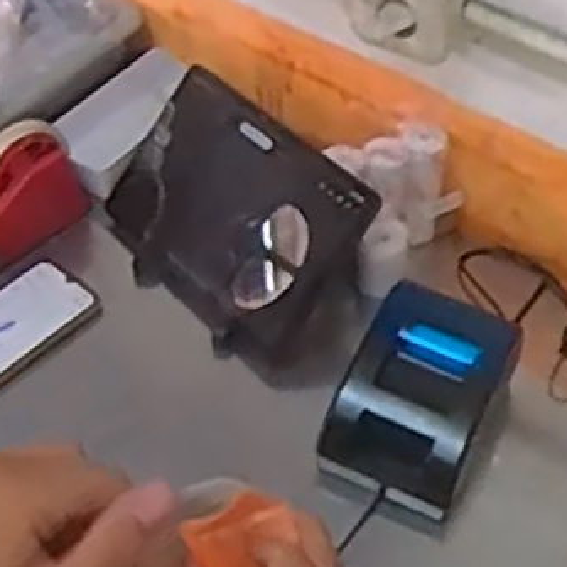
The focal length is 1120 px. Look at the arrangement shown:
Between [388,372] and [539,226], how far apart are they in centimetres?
23.0

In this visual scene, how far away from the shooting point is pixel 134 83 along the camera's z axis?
3.786 ft

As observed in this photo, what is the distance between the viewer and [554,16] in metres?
0.836

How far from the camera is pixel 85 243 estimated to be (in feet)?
3.493

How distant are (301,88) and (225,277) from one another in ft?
0.679

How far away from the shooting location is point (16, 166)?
103.0 cm

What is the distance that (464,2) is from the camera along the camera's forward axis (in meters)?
0.870

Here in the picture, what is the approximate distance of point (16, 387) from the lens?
39.09 inches

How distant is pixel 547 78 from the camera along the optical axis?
0.876m

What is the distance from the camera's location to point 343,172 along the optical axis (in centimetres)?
94.1

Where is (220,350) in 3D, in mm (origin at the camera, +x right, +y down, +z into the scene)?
(-56, 59, 1009)

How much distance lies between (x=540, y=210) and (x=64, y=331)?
1.424ft

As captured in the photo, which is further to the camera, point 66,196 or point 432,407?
point 66,196

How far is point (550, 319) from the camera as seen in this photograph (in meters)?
1.036

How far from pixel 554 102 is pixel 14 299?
0.498 m

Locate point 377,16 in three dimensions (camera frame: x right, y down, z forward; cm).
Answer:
(7.4, -21.2, 88.4)

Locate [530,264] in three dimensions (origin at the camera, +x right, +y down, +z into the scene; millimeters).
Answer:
(229, -18, 1026)

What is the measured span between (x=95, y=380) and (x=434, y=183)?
0.346 meters

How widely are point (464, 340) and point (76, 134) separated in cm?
48.1

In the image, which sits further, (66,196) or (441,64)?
(66,196)

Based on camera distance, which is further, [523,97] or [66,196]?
[66,196]
